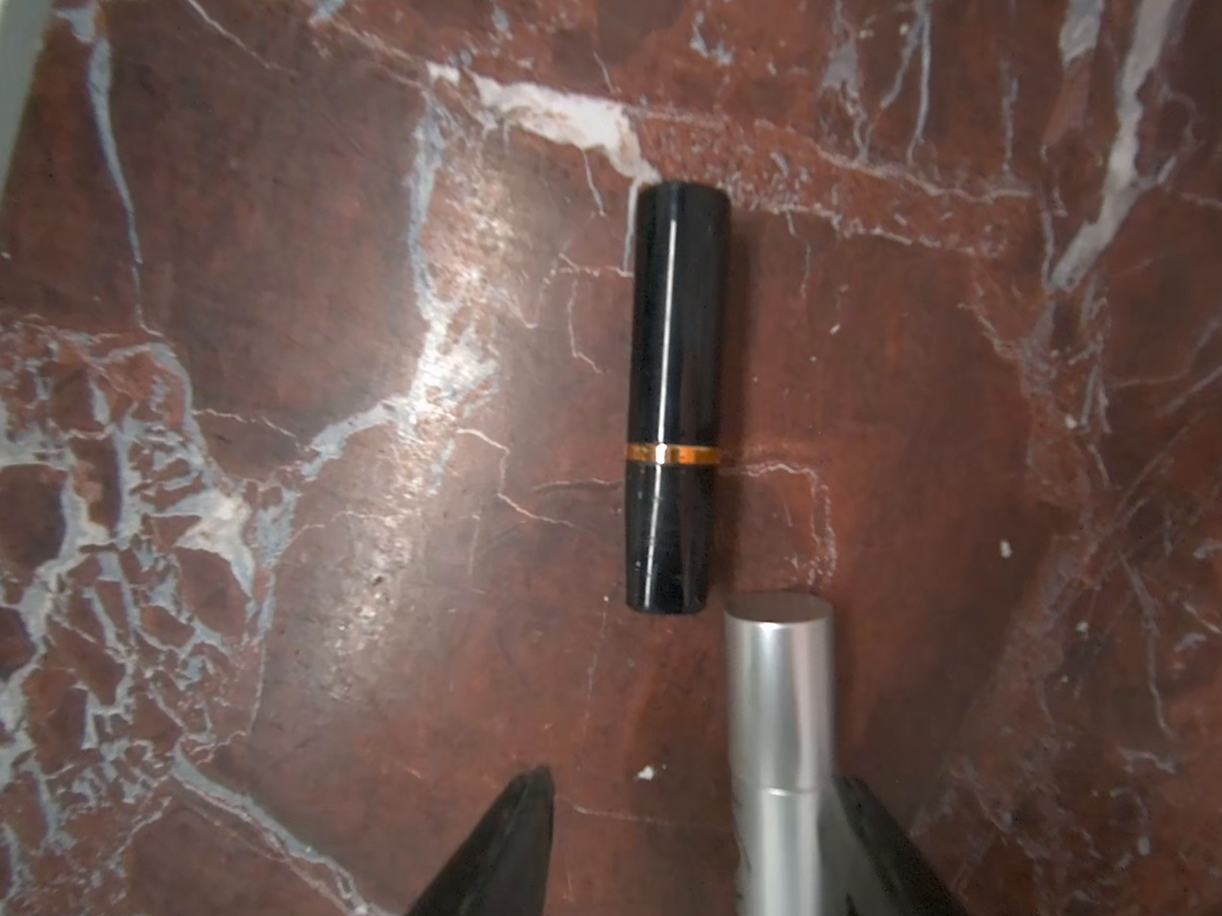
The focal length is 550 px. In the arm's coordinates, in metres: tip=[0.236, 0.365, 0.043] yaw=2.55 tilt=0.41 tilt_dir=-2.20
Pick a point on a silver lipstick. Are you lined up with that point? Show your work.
Silver lipstick: at (781, 753)
Spot straight below the gripper: (682, 707)
Gap right in the picture ≈ 0.019 m
Gap up in the picture ≈ 0.000 m
Picture right, in the arm's axes = (cos(yaw), sin(yaw)) = (cos(2.55), sin(2.55)) = (-0.830, 0.558)
Picture up, in the arm's axes = (-sin(yaw), cos(yaw)) = (-0.558, -0.830)
Move = gap right × picture right + gap up × picture up = 0.019 × (-0.830, 0.558) + 0.000 × (-0.558, -0.830) = (-0.016, 0.011) m
New position = tip + move = (0.236, 0.365) + (-0.016, 0.011) = (0.220, 0.376) m
Distance to move = √((-0.016)² + 0.011²) = 0.019 m
Lined up (within 0.02 m)? 0.019 < 0.02, so yes
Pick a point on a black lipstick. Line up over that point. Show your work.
Black lipstick: at (675, 394)
Spot straight below the gripper: (682, 707)
Gap right in the picture ≈ -0.003 m
Gap up in the picture ≈ 0.067 m
Picture right, in the arm's axes = (cos(yaw), sin(yaw)) = (cos(2.55), sin(2.55)) = (-0.830, 0.558)
Picture up, in the arm's axes = (-sin(yaw), cos(yaw)) = (-0.558, -0.830)
Move = gap right × picture right + gap up × picture up = -0.003 × (-0.830, 0.558) + 0.067 × (-0.558, -0.830) = (-0.035, -0.057) m
New position = tip + move = (0.236, 0.365) + (-0.035, -0.057) = (0.201, 0.308) m
Distance to move = √((-0.035)² + (-0.057)²) = 0.067 m
Lined up to begin with (within 0.02 m)? 0.067 ≥ 0.02, so no
